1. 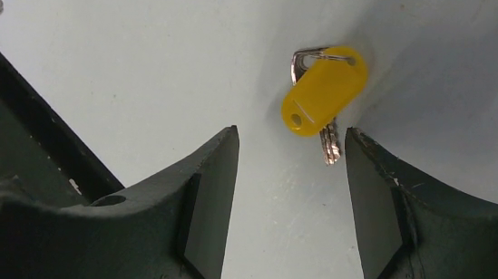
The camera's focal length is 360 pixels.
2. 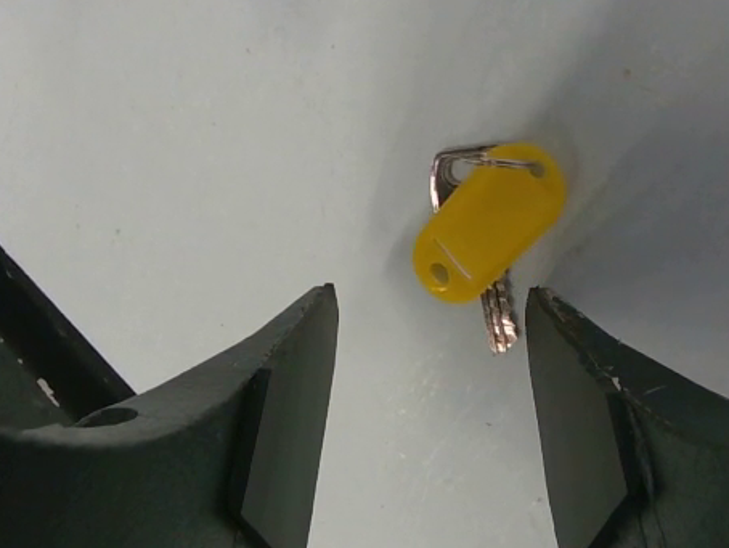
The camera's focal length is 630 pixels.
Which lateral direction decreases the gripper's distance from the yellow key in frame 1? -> right
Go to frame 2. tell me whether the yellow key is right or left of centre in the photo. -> right
